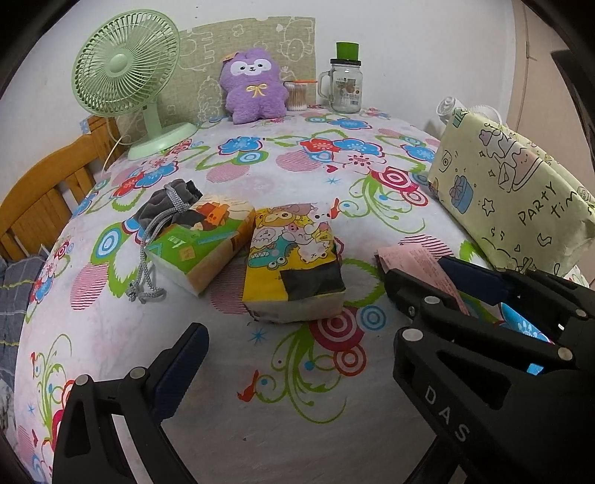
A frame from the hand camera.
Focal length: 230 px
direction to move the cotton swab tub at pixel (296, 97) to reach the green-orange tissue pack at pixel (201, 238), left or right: left
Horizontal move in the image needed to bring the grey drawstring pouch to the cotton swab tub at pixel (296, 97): right.
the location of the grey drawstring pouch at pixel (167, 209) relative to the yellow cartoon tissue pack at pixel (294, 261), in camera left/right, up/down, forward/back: 4.1 inches to the left, 1.6 inches up and 1.4 inches forward
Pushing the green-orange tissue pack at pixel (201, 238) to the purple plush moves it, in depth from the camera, farther
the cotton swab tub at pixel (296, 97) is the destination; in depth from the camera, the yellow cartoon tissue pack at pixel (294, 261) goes farther
